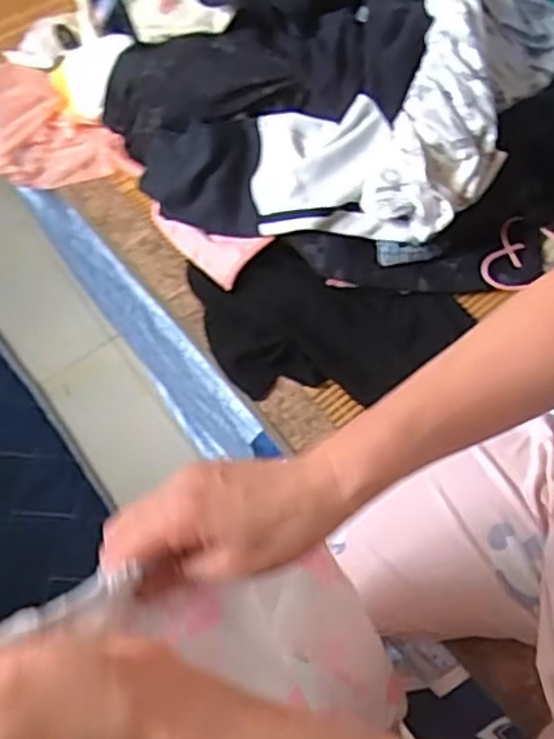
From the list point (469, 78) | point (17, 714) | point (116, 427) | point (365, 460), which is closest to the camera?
point (17, 714)

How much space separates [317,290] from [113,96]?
1.075ft

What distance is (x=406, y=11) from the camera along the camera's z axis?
74.4 cm

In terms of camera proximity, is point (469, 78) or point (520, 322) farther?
point (469, 78)

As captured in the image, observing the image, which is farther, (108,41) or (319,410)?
(108,41)

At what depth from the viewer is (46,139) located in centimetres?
89.0

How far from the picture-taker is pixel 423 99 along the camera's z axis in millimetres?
679

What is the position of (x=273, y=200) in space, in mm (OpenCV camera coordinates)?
(-1, -167, 739)

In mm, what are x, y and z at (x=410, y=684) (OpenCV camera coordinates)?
(123, 285, 692)

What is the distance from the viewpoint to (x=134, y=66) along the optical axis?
2.683ft

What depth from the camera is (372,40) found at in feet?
2.325

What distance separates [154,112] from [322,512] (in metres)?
0.543

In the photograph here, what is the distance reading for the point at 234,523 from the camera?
37.9 cm

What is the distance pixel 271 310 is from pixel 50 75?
438 mm

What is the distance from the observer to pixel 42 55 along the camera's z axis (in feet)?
3.145

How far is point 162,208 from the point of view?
811mm

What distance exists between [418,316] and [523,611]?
291 millimetres

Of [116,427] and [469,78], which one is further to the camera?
[116,427]

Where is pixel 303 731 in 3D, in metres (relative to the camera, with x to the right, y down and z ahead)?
(0.012, 0.138, 0.299)

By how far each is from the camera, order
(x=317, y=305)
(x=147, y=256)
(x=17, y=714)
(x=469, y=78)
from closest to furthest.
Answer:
(x=17, y=714), (x=469, y=78), (x=317, y=305), (x=147, y=256)

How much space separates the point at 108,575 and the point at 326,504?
10.9cm

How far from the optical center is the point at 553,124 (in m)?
0.758

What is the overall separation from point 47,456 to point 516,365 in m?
0.996
